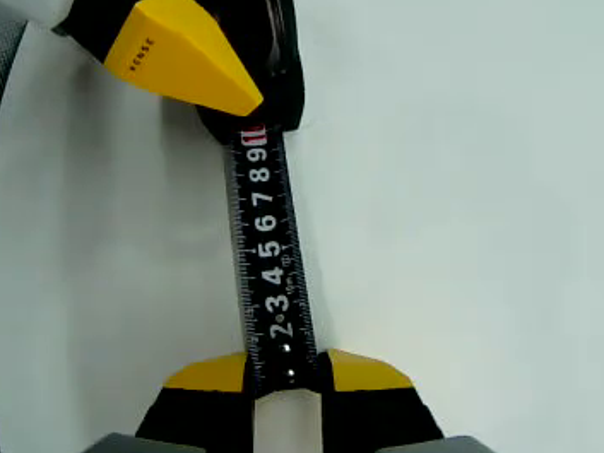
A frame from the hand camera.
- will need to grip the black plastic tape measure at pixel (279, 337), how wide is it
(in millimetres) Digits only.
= 22
